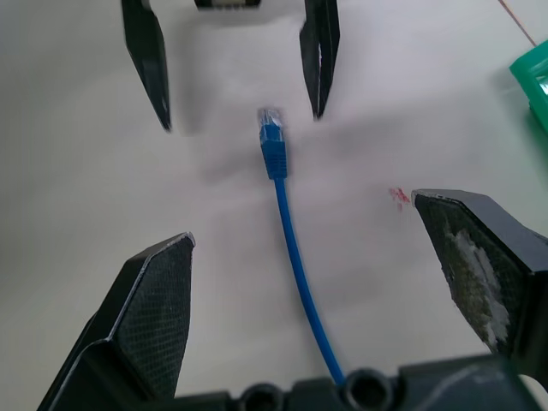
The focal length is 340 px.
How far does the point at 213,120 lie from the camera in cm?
20.2

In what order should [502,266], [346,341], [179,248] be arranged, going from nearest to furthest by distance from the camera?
1. [502,266]
2. [179,248]
3. [346,341]

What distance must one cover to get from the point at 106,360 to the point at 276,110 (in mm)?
165

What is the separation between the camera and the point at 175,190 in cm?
19.5

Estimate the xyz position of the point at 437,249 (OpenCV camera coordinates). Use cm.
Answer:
(4.5, 1.2, 9.0)

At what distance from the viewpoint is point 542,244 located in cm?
6.3

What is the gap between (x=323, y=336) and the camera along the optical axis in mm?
158

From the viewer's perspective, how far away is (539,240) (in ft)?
0.210

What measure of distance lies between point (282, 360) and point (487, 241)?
0.121 meters

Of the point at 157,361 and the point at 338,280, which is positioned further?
the point at 338,280

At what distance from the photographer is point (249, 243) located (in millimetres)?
180

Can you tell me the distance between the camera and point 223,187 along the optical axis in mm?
192

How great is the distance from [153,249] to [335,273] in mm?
107

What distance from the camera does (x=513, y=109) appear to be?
0.192m

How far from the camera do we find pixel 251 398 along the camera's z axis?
0.188ft

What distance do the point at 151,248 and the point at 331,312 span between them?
10.6cm

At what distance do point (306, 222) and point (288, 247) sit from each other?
17 millimetres

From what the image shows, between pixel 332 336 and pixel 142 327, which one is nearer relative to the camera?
pixel 142 327

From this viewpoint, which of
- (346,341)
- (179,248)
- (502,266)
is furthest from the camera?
(346,341)

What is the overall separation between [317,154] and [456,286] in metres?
0.120

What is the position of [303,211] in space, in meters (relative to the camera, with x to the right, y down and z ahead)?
(0.018, 0.003, 0.182)

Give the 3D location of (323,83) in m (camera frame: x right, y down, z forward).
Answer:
(0.026, -0.059, 0.163)
